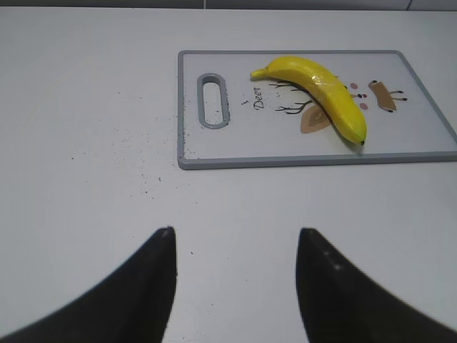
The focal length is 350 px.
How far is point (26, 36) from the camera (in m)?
0.569
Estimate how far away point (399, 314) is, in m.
0.072
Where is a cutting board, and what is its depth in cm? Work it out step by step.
Position in the image: (428, 107)
Endpoints: (178, 110), (440, 110)
Size in pixels = 440 - 178 = 262 px
Real size ≈ 35.4 cm
Distance = focal length * real size / size in pixels = 350 * 35.4 / 262 = 47.3 cm
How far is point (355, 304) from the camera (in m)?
0.075
